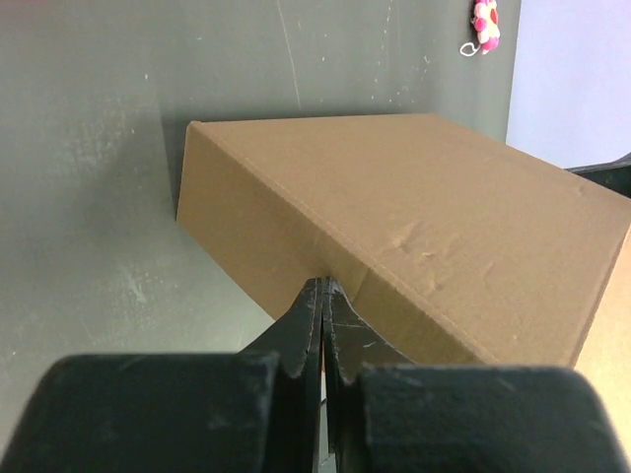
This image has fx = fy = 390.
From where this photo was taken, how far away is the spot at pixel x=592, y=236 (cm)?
21.0 cm

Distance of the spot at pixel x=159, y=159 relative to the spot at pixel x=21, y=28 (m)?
0.073 m

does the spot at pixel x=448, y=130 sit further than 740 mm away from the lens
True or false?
false

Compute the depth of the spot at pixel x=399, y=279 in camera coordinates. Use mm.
133 mm

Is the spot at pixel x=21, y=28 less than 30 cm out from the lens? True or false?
true

